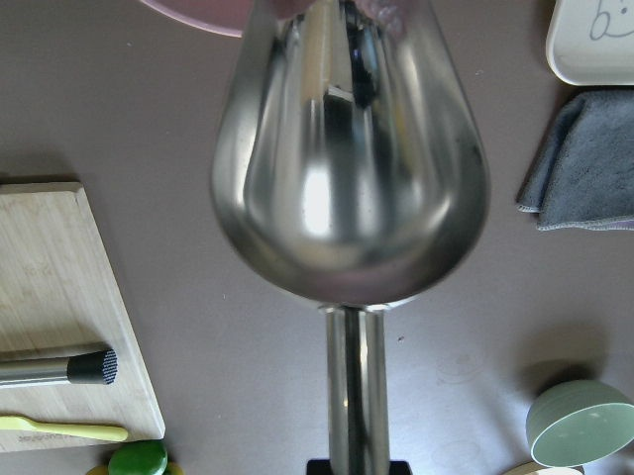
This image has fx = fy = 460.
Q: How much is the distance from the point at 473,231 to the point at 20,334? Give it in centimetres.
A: Around 43.4 centimetres.
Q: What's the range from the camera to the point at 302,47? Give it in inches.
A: Its depth is about 4.5 inches.
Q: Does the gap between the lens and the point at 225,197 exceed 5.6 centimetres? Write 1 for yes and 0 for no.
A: 1
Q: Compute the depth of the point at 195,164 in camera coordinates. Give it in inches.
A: 14.0 inches from the camera.
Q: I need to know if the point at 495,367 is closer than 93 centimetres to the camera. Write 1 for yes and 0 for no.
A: 1
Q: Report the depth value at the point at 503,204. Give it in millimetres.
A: 403 millimetres from the camera.
